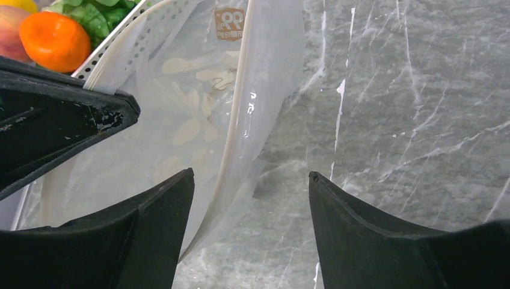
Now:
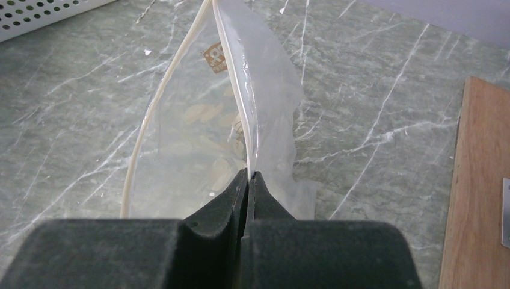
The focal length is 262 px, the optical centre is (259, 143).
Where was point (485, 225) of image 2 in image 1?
out of view
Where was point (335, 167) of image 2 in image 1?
[479, 154]
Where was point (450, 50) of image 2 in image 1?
out of view
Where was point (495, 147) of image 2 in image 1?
out of view
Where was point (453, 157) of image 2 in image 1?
out of view
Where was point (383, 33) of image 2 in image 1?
out of view
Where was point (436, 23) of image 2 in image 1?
out of view
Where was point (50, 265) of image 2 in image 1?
on the gripper
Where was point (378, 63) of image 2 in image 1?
out of view
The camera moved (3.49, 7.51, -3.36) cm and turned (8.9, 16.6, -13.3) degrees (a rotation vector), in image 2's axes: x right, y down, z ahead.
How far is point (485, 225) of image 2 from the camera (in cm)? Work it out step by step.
Match in image 1: out of view, so can't triangulate
Depth ≈ 35.6 cm
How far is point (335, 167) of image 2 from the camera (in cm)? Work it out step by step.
Match in image 1: (479, 154)
Lens distortion: small
With the camera's turn undone = (479, 154) rotated by (-8.9, -16.6, 13.3) degrees = (366, 226)
Disparity in y = 226 - 167 = 59 px
Pixels from centre = 226 - 143 = 83 px
Depth = (focal length * move down - pixels from centre * move ahead) / disparity = (262 * 7.51 - 83 * (-3.36)) / 59 = (1967.62 - (-278.88)) / 59 = 2246.5 / 59 = 38.1 cm
